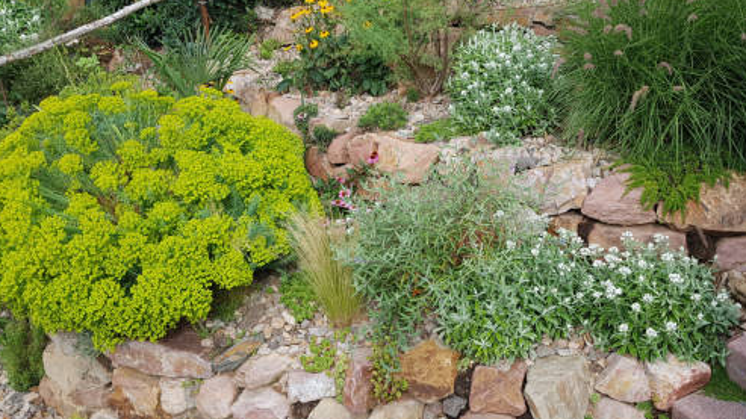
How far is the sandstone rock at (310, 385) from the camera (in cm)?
327.3
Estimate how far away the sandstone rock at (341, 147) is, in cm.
456.2
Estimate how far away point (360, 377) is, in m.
3.182
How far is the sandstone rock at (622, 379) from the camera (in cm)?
302.3
